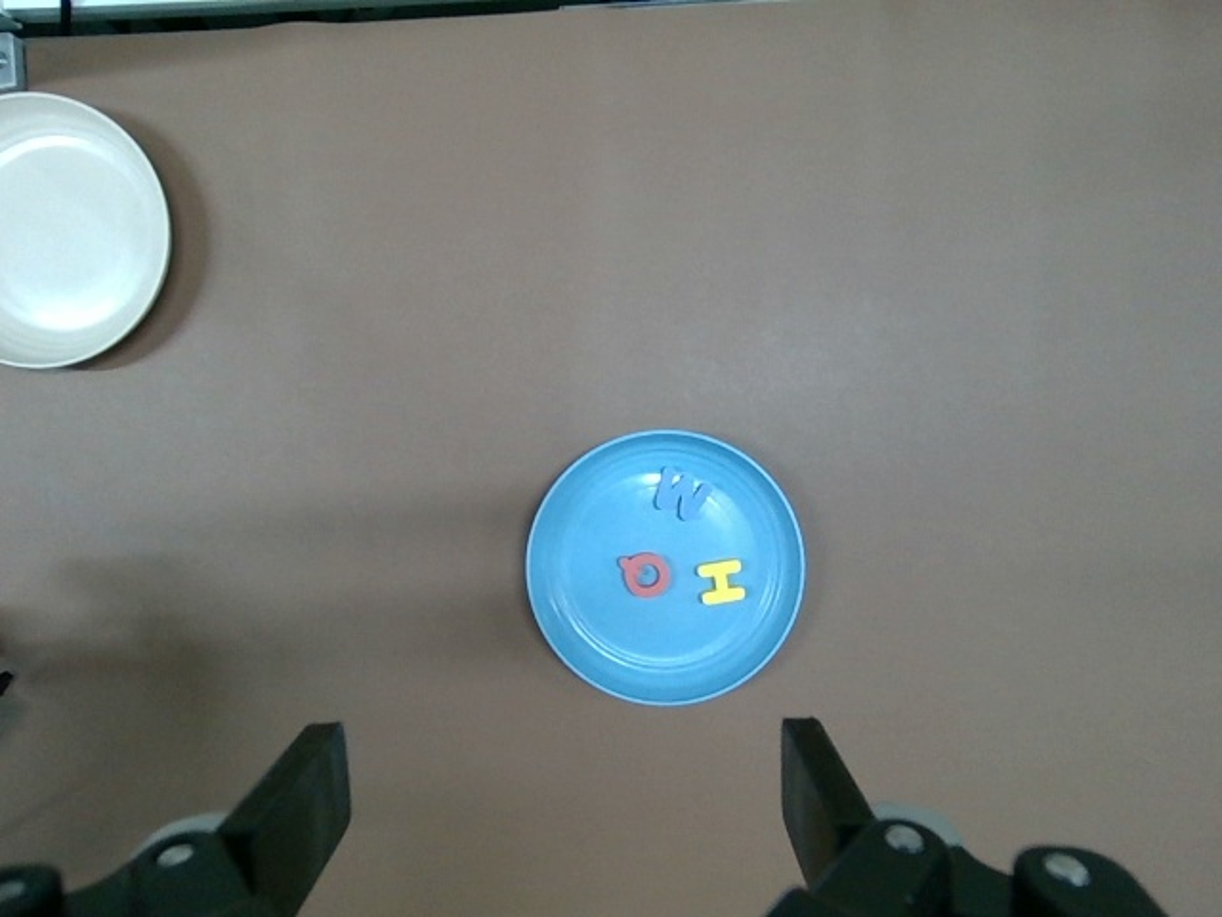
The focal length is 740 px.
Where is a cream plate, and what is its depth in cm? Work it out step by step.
Position in the image: (83, 199)
Edges: (84, 106), (84, 358)
Apparent size = 358 − 106 = 252 px
Actual size ≈ 18.4 cm
Distance from the camera = focal length × actual size / apparent size = 740 × 18.4 / 252 = 54.0 cm
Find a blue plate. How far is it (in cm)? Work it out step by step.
Position in the image: (663, 549)
Edges: (527, 567), (804, 567)
Apparent size = 804 − 527 = 277 px
Actual size ≈ 19.7 cm
Distance from the camera = focal length × actual size / apparent size = 740 × 19.7 / 277 = 52.6 cm
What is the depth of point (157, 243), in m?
0.542
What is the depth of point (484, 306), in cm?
54.8
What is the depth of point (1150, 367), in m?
0.530
